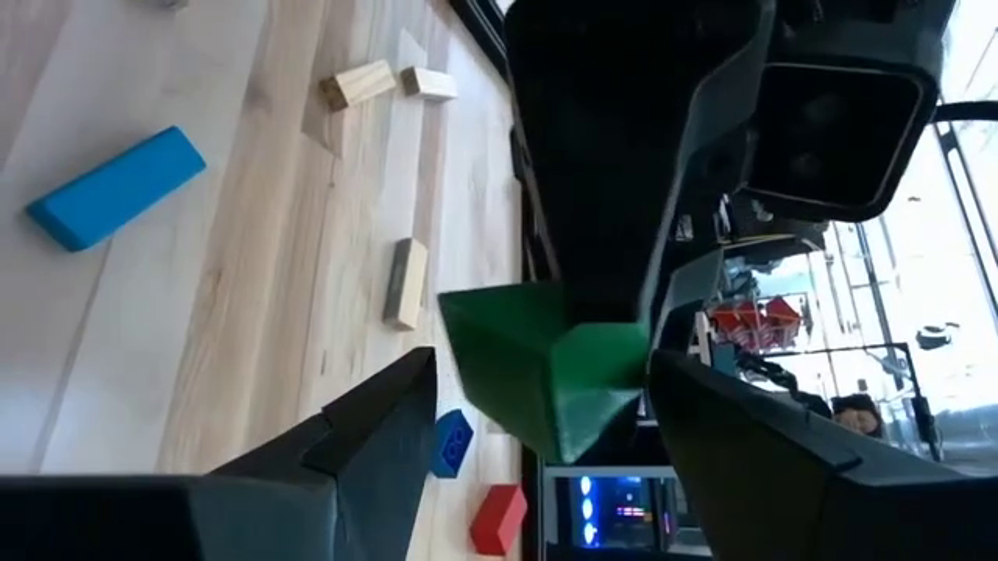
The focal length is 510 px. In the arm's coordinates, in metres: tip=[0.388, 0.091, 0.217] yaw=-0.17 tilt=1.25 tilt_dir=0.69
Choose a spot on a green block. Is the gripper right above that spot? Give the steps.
Green block: pixel (545, 362)
Going straight down, the gripper lands at: (557, 368)
Gap right in the picture ≈ -0.021 m
Gap up in the picture ≈ -0.006 m
Picture right, in the arm's axes = (cos(yaw), sin(yaw)) = (cos(-0.17), sin(-0.17)) = (0.986, -0.169)
Picture up, in the arm's axes = (-sin(yaw), cos(yaw)) = (0.169, 0.986)
Move = gap right × picture right + gap up × picture up = -0.021 × (0.986, -0.169) + (-0.006) × (0.169, 0.986) = (-0.022, -0.002) m
Goal = tip + move = (0.388, 0.091) + (-0.022, -0.002) = (0.366, 0.089) m
Distance to move = √((-0.022)² + (-0.002)²) = 0.022 m
Lined up (within 0.02 m)? 0.022 ≥ 0.02, so no
